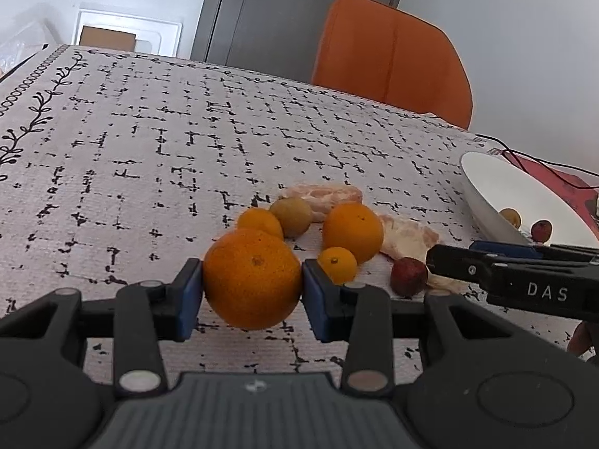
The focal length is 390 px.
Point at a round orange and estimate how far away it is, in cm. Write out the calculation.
Location: (251, 270)
Opposite edges: (252, 229), (252, 329)
Apparent size = 329 - 229 = 100 px
Real size: about 3.7 cm
Depth = focal length * real size / apparent size = 390 * 3.7 / 100 = 14.4 cm
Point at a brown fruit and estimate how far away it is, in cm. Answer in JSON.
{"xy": [410, 275], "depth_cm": 21.5}
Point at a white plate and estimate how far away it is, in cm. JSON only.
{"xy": [494, 183], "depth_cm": 38.5}
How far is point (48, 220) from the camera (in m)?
0.190
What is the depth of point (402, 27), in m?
0.838
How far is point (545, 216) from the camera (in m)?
0.365
